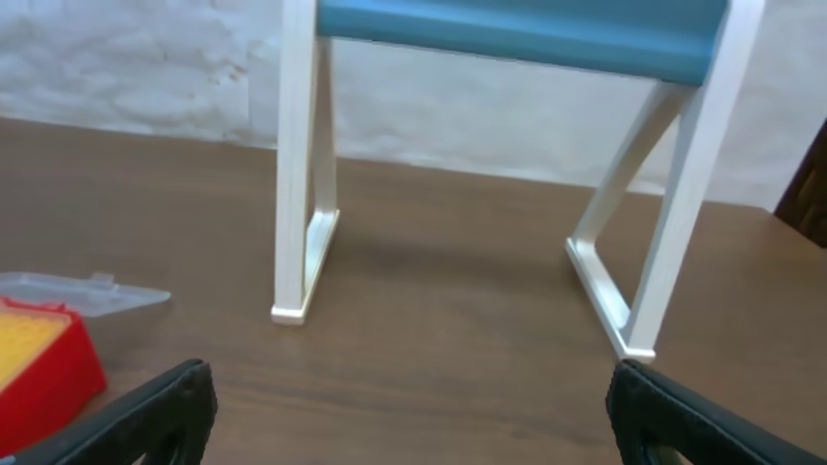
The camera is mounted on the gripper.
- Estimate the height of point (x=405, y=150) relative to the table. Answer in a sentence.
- Its height is 2.1 cm.
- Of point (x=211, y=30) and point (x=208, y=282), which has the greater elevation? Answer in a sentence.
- Point (x=211, y=30) is higher.
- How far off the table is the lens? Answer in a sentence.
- The camera is at 25.2 cm.
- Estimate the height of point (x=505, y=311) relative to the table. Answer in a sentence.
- Its height is 0.0 cm.
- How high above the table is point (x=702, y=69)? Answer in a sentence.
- Its height is 21.7 cm.
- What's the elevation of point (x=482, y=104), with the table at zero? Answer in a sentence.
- Its height is 9.8 cm.
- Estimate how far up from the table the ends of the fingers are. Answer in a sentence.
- I'd estimate 17.3 cm.
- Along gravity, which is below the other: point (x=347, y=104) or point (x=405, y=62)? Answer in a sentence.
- It's point (x=347, y=104).
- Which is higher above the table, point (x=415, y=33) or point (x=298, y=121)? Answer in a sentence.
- It's point (x=415, y=33).
